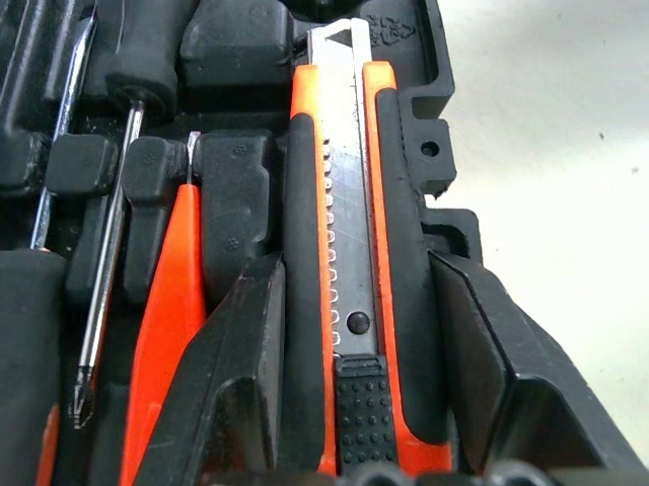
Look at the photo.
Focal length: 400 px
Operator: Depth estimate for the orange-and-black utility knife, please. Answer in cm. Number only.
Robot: 10.1
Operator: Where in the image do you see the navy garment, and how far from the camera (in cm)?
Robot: can't see any navy garment
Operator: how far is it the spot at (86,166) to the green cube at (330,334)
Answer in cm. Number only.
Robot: green cube not visible
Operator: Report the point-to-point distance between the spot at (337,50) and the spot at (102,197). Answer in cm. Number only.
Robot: 8.0
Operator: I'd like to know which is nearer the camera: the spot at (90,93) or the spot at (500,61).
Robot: spot at (90,93)
